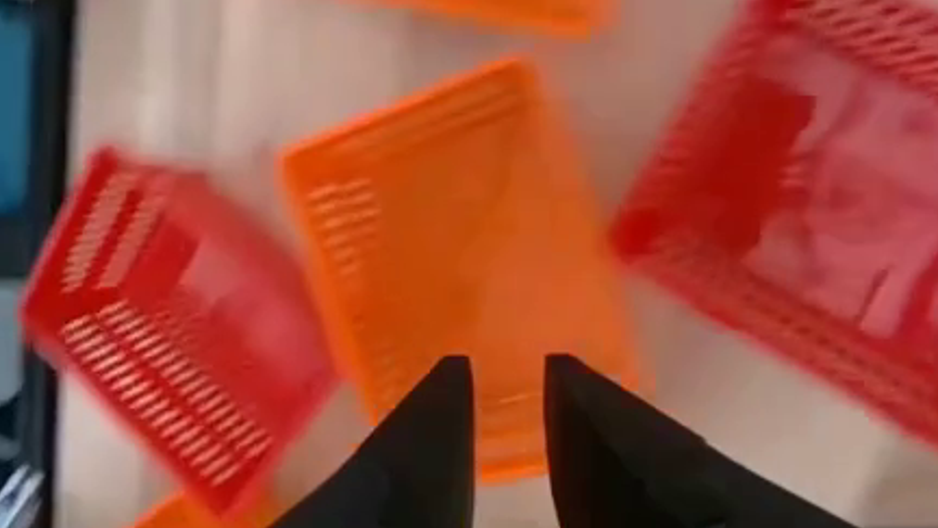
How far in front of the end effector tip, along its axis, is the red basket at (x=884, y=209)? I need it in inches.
About 6.1 inches, forward only.
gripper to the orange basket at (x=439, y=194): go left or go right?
Left!
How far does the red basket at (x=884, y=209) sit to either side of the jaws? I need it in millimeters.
Around 152 millimeters to the right.
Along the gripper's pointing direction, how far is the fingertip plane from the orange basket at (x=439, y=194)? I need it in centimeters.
Roughly 19.9 centimeters ahead of the tips.
